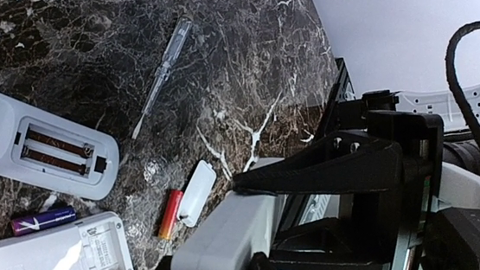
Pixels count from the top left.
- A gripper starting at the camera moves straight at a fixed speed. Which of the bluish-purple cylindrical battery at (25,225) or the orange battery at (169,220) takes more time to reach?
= the orange battery
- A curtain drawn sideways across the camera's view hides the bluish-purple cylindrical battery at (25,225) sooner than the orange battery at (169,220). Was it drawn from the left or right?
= left
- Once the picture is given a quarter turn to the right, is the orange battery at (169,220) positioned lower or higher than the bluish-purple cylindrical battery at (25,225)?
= lower
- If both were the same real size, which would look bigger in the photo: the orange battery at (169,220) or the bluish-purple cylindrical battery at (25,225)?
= the bluish-purple cylindrical battery
